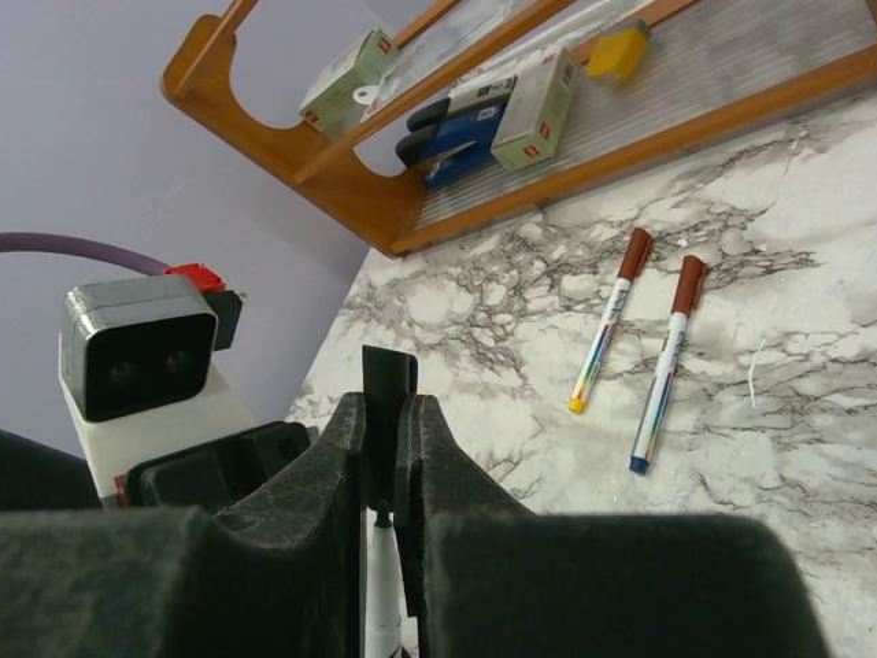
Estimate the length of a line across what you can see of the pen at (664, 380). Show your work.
Physical size ≈ 14.0 cm
Edges: (639, 474), (697, 259)
Size in pixels = √((697 - 639)² + (474 - 259)²) = 223 px
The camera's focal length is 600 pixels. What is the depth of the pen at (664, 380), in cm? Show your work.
Distance = focal length × physical size / size in pixels = 600 × 14.0 / 223 = 37.7 cm
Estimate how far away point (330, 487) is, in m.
0.09
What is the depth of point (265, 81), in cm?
74.4
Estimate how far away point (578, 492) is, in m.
0.37
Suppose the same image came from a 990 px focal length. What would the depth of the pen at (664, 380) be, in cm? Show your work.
Distance = focal length × physical size / size in pixels = 990 × 14.0 / 223 = 62.2 cm
